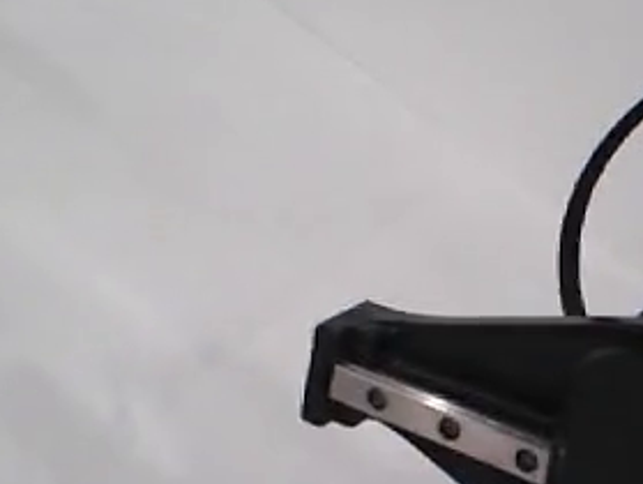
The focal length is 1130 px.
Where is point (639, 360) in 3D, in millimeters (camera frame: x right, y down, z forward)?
(48, 18, 170)

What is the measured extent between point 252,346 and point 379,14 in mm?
350

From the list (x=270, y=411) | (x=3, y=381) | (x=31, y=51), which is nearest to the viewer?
(x=3, y=381)

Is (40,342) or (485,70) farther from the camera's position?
(485,70)

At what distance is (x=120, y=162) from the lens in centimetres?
55.0

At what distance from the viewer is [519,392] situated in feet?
0.641

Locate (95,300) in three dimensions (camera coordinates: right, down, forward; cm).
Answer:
(-8.9, 2.3, 46.0)

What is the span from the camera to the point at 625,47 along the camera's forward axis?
2.286 feet

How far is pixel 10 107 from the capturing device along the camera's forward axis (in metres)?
0.541

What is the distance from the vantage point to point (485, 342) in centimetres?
19.8

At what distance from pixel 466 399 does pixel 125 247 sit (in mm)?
319

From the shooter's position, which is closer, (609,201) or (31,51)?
(31,51)

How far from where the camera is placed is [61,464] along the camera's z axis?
0.384 metres

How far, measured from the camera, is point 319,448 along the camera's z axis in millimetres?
454

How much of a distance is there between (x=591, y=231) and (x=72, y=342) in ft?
1.396

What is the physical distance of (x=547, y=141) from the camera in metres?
0.742

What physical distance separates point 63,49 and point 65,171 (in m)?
0.114

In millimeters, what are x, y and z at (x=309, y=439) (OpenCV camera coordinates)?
(-5, 79, 455)

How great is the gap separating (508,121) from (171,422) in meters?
0.399

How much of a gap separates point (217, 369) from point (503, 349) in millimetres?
278

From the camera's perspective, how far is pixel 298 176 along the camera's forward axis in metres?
0.627

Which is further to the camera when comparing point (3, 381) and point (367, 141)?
point (367, 141)

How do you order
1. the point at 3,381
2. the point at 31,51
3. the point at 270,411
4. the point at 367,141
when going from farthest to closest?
the point at 367,141 → the point at 31,51 → the point at 270,411 → the point at 3,381
